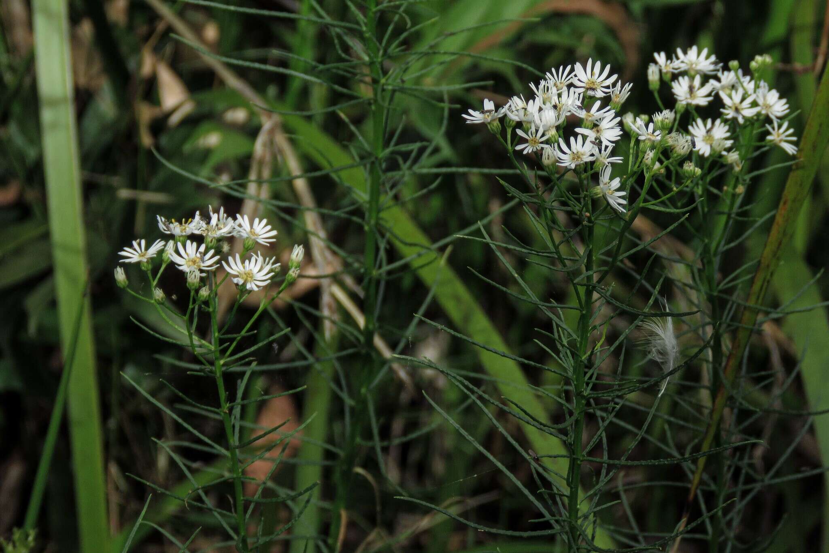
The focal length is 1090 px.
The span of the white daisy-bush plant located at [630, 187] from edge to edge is 10.2 cm.
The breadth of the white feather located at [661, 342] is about 1.2 cm.
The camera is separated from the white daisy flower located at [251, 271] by 35.7 cm.
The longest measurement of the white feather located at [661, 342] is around 3.3 cm.
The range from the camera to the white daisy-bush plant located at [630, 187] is 37.2 cm.
